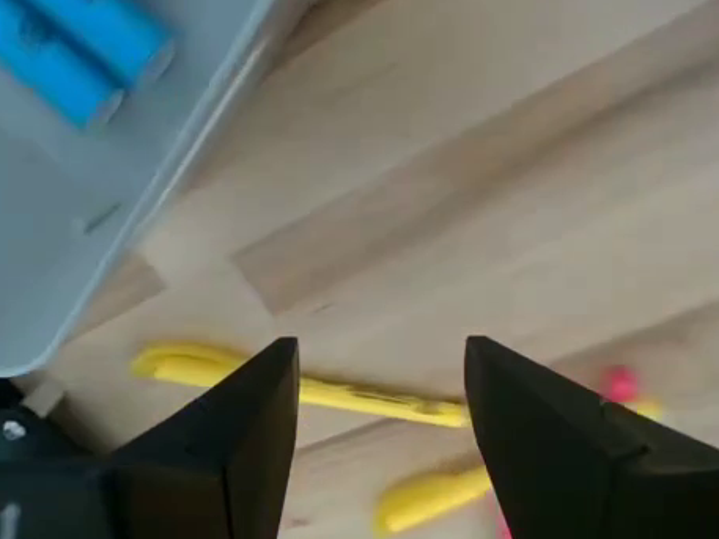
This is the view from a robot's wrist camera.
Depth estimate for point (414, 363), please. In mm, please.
200 mm
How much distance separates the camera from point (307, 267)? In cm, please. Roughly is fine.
19 cm
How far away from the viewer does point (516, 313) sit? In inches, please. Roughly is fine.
7 in
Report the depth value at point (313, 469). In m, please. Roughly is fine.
0.23 m
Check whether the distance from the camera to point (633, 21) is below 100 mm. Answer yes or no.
no
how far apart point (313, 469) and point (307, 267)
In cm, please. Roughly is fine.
10 cm
